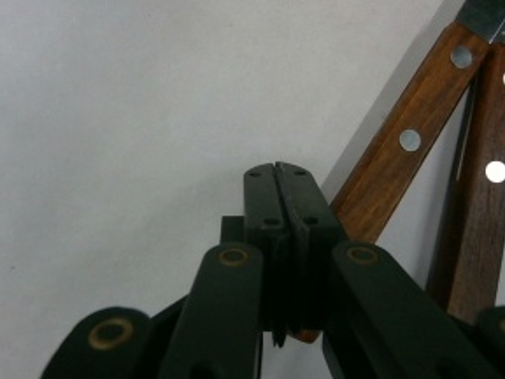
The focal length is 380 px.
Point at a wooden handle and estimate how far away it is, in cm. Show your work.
Location: (374, 188)
Opposite edges: (386, 119), (431, 146)
Apparent size = sqrt((431 - 386)^2 + (146 - 119)^2) = 52 px
Physical size ≈ 1.4 cm
Distance from the camera = focal length * physical size / apparent size = 380 * 1.4 / 52 = 10.2 cm
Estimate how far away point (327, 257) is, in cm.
7.3
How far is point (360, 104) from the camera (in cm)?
11.5
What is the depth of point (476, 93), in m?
0.111
